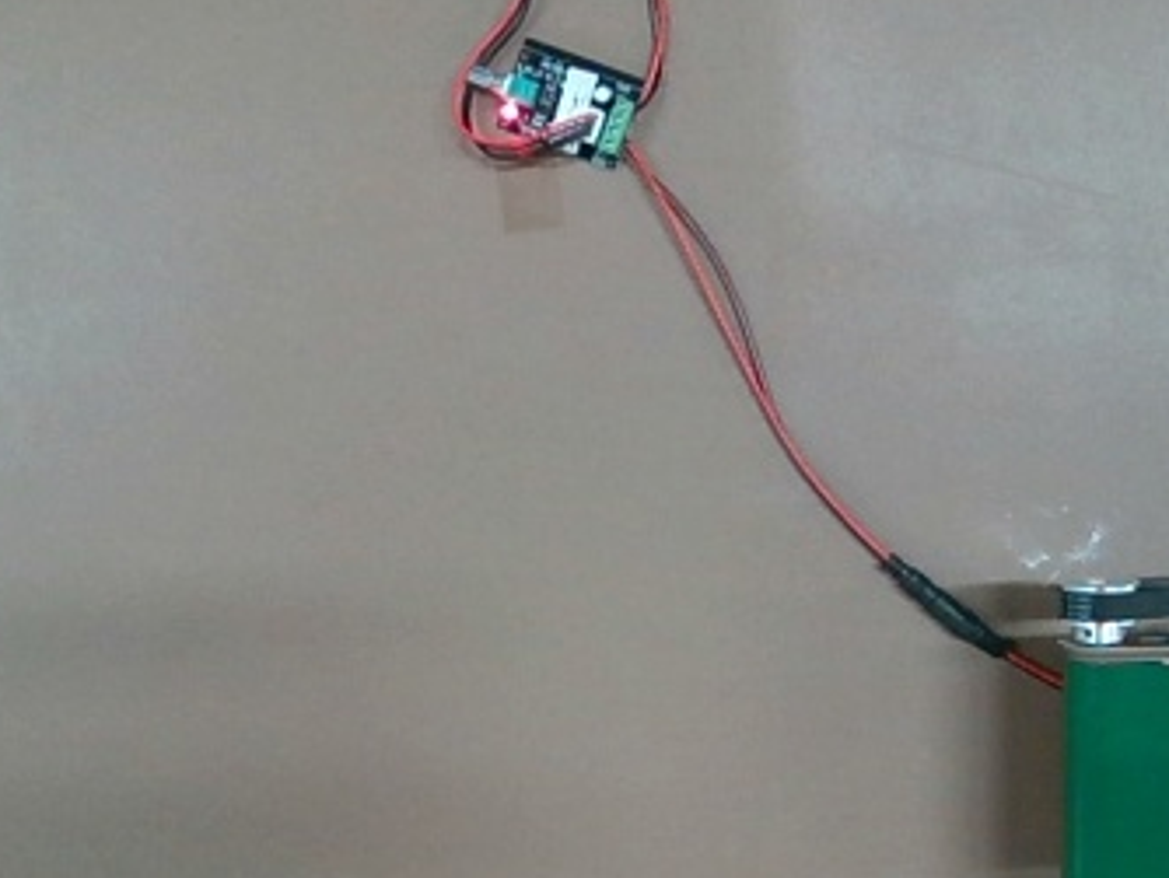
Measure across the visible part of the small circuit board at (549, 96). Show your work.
Real span ≈ 4.9 cm
Opposite edges: (506, 81), (628, 125)
Span in pixels = √((628 - 506)² + (125 - 81)²) = 130 px
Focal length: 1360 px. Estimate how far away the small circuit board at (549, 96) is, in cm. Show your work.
Depth = focal length × real span / span in pixels = 1360 × 4.9 / 130 = 51.3 cm
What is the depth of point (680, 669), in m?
0.551
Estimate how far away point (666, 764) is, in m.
0.556
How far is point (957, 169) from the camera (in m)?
0.521
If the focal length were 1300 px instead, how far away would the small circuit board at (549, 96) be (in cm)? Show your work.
Depth = focal length × real span / span in pixels = 1300 × 4.9 / 130 = 49.0 cm
